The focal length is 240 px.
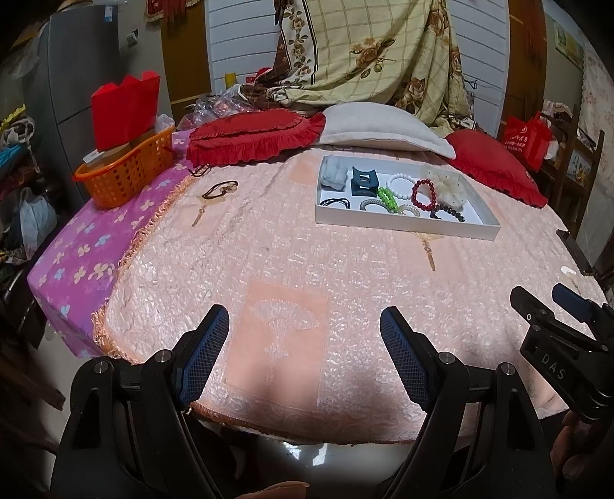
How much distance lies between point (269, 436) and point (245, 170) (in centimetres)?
50.3

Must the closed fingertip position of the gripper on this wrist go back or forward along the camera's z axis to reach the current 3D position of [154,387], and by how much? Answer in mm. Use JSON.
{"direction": "back", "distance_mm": 76}

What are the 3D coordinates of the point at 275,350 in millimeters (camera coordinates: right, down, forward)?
(-28, 98, 218)

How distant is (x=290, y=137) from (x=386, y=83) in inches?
25.47

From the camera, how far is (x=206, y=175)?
1.681 feet

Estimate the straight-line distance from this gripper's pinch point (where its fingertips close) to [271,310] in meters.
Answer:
0.130

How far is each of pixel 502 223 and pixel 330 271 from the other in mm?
394

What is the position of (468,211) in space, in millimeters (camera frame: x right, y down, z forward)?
(332, -80, 388)

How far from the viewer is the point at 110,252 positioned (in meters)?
0.328

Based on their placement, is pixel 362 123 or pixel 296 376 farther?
pixel 362 123

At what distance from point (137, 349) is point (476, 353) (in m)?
0.384

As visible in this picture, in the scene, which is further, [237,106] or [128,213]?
[237,106]

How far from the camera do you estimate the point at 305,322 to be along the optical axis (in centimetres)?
24.1

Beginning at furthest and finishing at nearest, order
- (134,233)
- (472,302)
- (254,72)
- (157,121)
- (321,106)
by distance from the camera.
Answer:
(254,72) > (321,106) > (157,121) > (134,233) > (472,302)

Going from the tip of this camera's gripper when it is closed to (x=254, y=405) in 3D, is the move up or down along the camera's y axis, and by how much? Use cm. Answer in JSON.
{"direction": "down", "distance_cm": 10.5}

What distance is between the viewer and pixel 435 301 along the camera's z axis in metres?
0.251

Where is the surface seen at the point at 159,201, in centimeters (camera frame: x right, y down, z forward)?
(-31.2, -10.7, 43.4)

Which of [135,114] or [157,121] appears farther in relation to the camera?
[157,121]

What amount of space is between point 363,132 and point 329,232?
361mm

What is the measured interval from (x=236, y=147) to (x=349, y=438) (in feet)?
1.884

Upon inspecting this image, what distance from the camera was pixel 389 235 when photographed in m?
0.340

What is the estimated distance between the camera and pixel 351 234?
342 mm

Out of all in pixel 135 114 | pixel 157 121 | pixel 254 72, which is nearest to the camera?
pixel 135 114

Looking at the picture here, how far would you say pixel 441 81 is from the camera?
0.762 meters

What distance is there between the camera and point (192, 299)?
0.855 feet

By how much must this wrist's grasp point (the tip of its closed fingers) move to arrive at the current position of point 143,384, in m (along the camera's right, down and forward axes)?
(-0.052, 0.009, -0.076)

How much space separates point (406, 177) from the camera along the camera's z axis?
1.540ft
